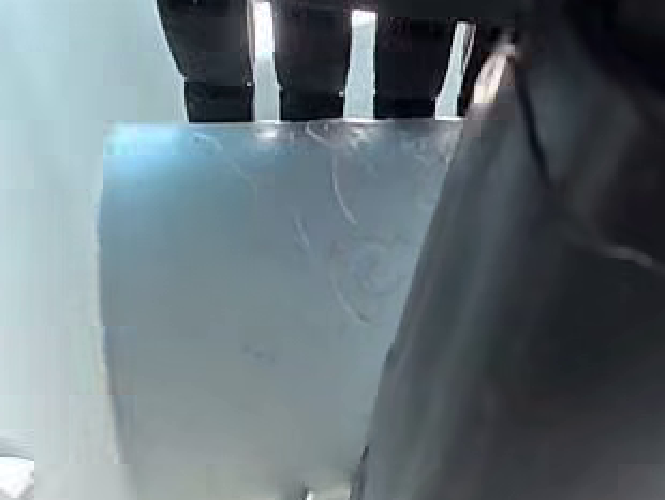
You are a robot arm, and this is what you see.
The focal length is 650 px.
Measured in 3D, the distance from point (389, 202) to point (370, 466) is 4.0 cm.
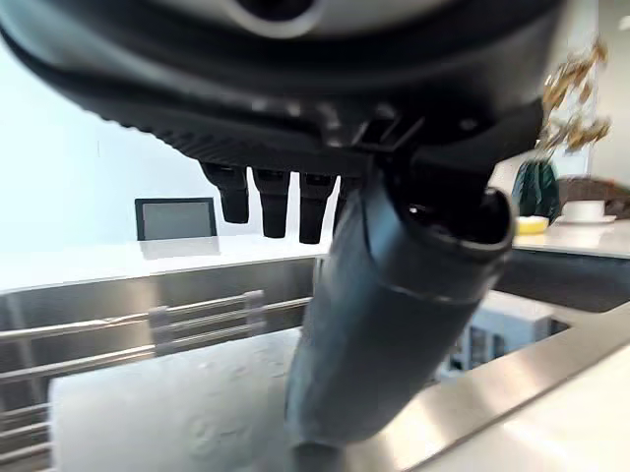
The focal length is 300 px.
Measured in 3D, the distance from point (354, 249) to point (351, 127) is 2.1 cm.
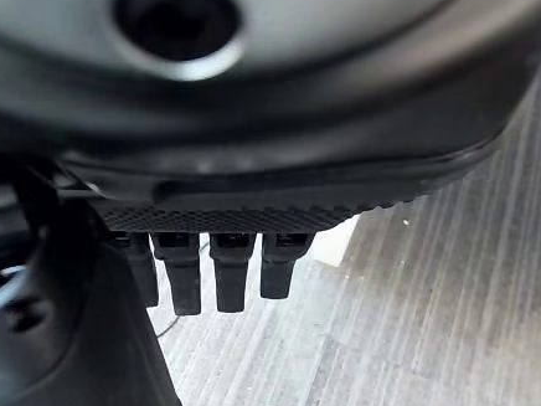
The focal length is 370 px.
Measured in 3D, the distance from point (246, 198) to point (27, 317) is 4.3 cm.
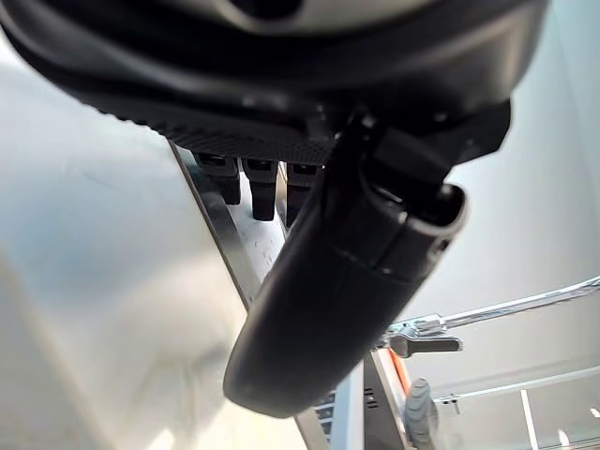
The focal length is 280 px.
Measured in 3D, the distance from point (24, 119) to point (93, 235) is 4.8 cm.
